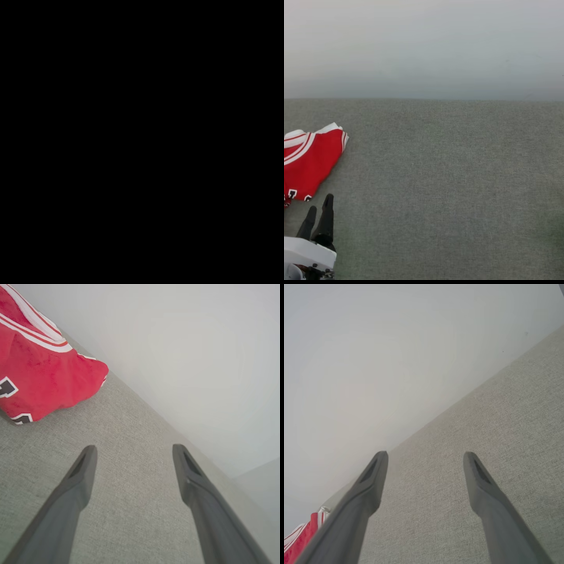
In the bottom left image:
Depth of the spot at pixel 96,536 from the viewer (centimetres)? roughly 18 centimetres
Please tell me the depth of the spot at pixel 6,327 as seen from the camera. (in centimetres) roughly 15 centimetres
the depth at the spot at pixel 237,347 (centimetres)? roughly 50 centimetres
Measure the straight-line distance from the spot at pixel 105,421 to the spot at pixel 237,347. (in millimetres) roughly 437 millimetres
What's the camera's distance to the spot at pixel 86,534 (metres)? roughly 0.17 metres
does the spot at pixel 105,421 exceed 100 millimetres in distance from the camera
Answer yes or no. yes
